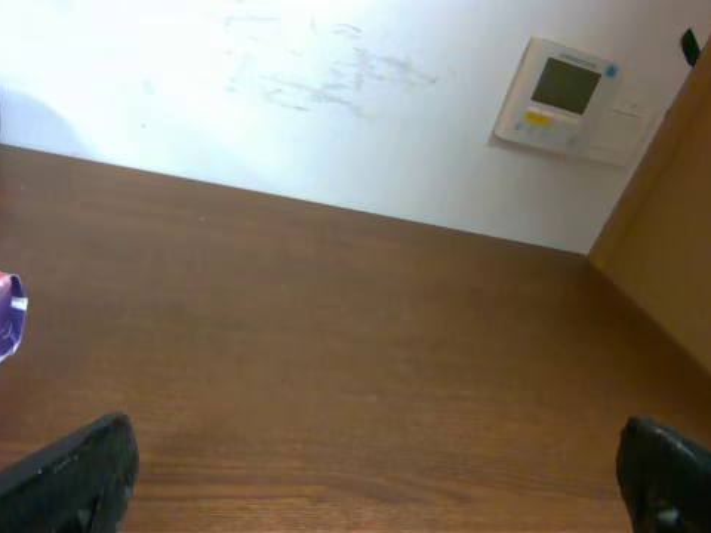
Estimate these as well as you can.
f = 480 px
Query: Estimate depth: pixel (x=107, y=219). I need it in inches.
Result: 18.4
Query: I'd like the distance from the camera to pixel (x=342, y=344). I need it in inches.
Result: 15.7
Query: How long would a straight line from pixel (x=649, y=345) to pixel (x=439, y=144) be? I need it in inches.
Result: 13.9
